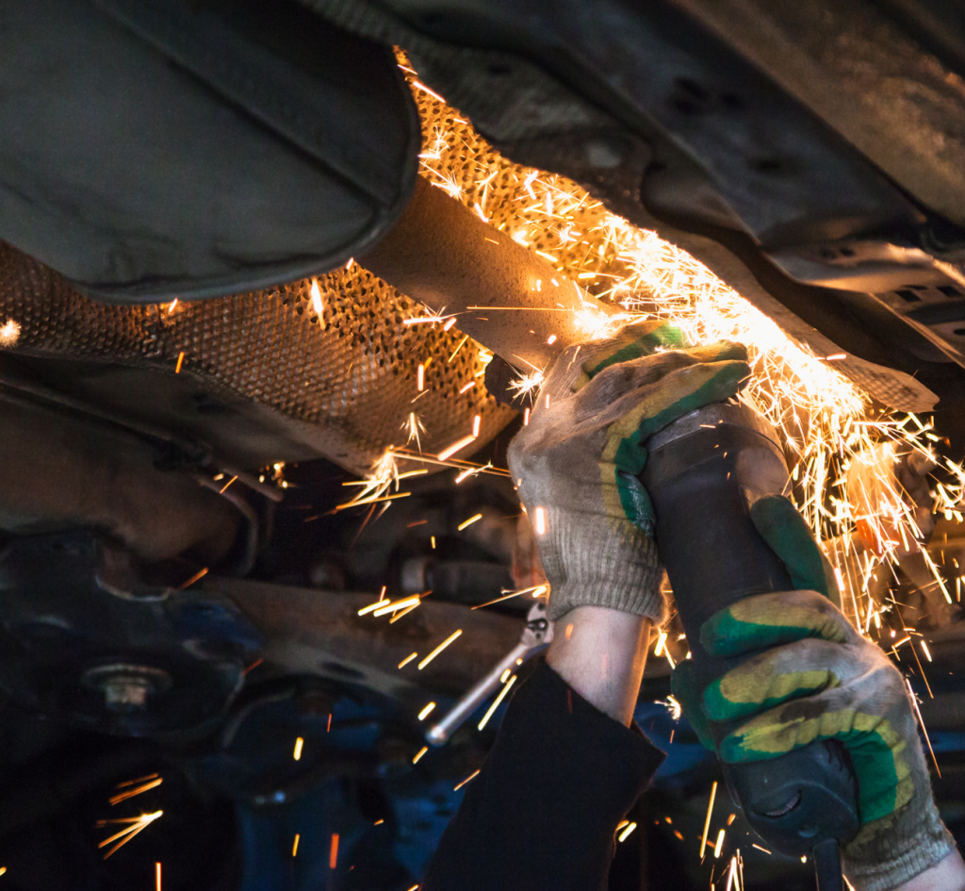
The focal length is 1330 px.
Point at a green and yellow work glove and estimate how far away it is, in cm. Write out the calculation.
Location: (610, 457)
Endpoints: (558, 617), (653, 321)
Size in the image = sqrt((653 - 558)^2 + (617 - 321)^2) = 311 px
True size: about 18.2 cm
Depth = focal length * true size / size in the image = 1330 * 18.2 / 311 = 77.8 cm
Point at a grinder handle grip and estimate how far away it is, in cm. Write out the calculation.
Location: (718, 583)
Endpoints: (687, 417), (822, 873)
Size in the image = sqrt((822 - 687)^2 + (873 - 417)^2) = 476 px
True size: about 25.3 cm
Depth = focal length * true size / size in the image = 1330 * 25.3 / 476 = 70.7 cm
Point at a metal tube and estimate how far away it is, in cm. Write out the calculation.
Location: (476, 696)
Endpoints: (430, 743), (540, 645)
Size in the image = sqrt((540 - 430)^2 + (743 - 645)^2) = 147 px
True size: about 11.0 cm
Depth = focal length * true size / size in the image = 1330 * 11.0 / 147 = 99.5 cm
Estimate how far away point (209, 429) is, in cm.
97.8
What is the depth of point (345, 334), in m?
0.891
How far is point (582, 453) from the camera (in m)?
0.778
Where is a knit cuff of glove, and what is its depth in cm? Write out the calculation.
Location: (601, 569)
Endpoints: (539, 550), (659, 589)
Size in the image = sqrt((659 - 539)^2 + (589 - 550)^2) = 126 px
True size: about 7.3 cm
Depth = focal length * true size / size in the image = 1330 * 7.3 / 126 = 77.1 cm
